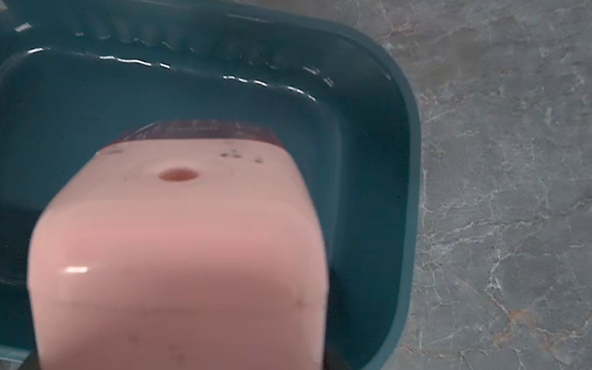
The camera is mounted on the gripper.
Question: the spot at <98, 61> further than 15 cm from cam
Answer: yes

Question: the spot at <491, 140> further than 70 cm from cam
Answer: no

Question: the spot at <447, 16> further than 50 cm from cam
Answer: no

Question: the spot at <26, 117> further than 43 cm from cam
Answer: no

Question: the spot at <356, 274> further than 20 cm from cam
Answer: yes

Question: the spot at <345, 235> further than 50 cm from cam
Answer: no

